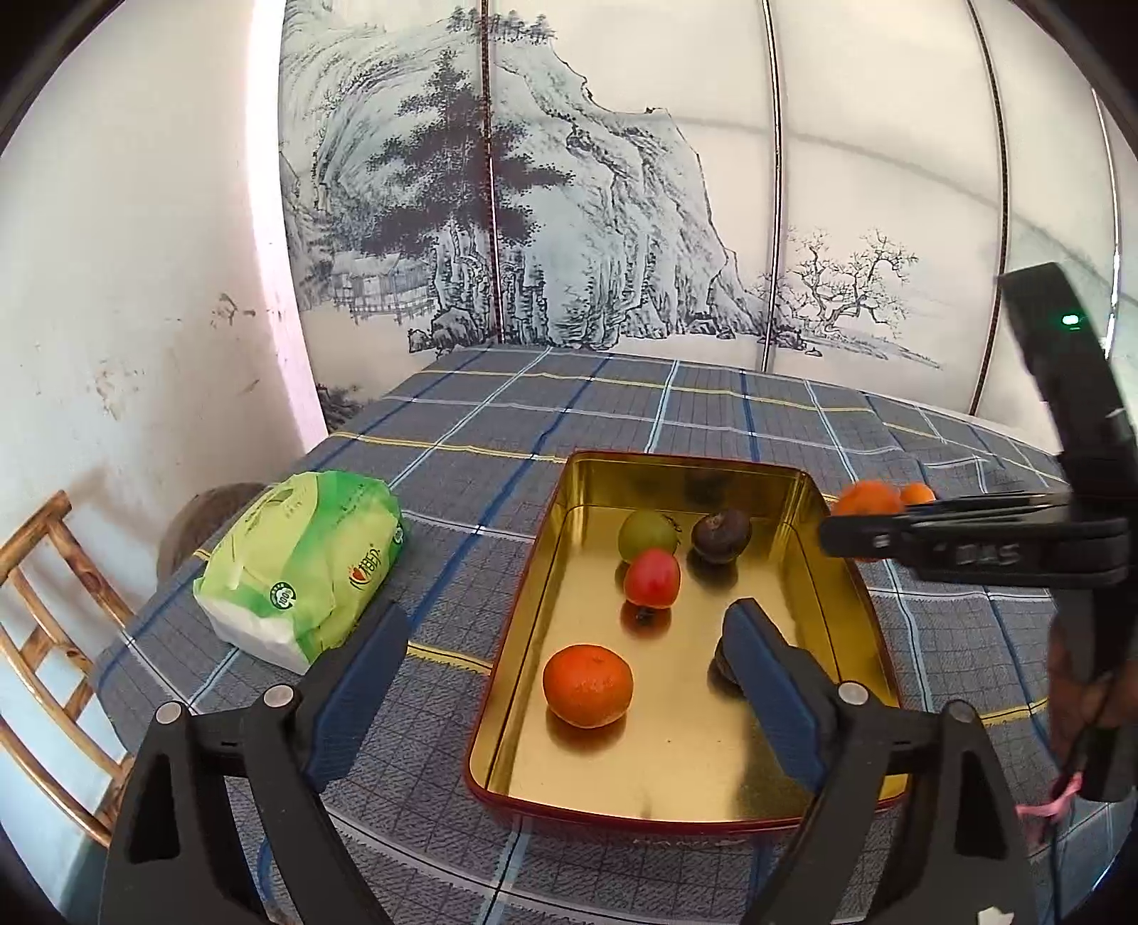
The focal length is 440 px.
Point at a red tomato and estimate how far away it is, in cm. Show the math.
Pixel: (653, 573)
Opposite edges: (647, 607), (657, 548)
Apparent size = sqrt((657 - 647)**2 + (607 - 548)**2) = 60 px
True size ~ 3.4 cm
Depth = focal length * true size / apparent size = 440 * 3.4 / 60 = 24.9 cm
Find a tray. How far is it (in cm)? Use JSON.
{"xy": [689, 763], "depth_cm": 16.8}
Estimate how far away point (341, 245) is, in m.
0.714
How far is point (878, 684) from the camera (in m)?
0.150
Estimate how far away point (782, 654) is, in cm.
8.1
